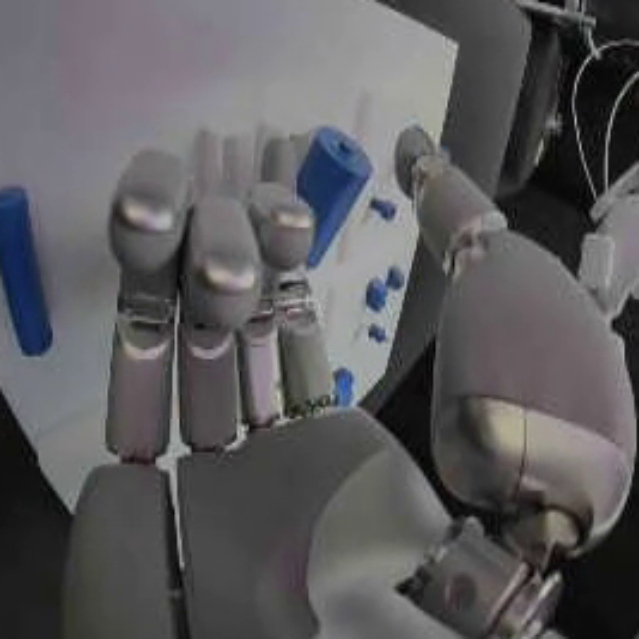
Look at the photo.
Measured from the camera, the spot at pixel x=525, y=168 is 121.7 cm away.
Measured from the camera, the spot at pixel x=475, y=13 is 25.4 cm away.
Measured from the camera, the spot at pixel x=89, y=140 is 9.4 cm away.
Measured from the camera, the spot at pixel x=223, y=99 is 12.5 cm away.
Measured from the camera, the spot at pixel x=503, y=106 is 46.4 cm away.
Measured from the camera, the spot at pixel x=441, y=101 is 27.5 cm away.
